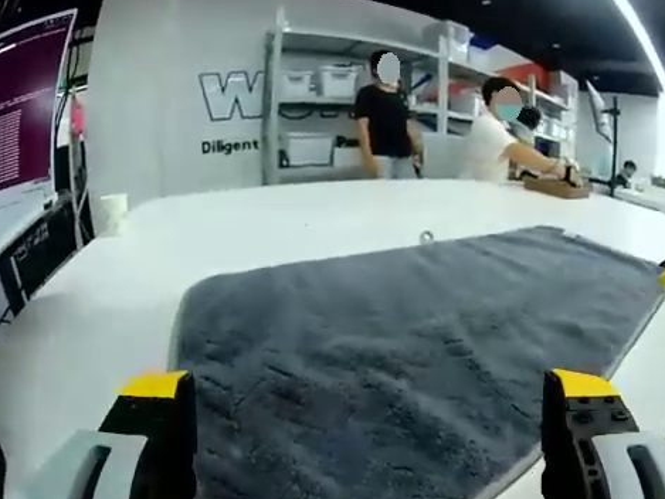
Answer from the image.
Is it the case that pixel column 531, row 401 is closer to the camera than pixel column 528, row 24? Yes
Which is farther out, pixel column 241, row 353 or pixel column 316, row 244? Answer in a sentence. Pixel column 316, row 244 is more distant.
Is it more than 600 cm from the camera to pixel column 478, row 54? No
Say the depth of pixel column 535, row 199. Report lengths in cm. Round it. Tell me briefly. 93 cm.
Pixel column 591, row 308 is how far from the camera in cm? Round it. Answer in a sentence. It's about 24 cm away.
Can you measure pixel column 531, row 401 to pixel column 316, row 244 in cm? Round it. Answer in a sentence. It comes to 37 cm.
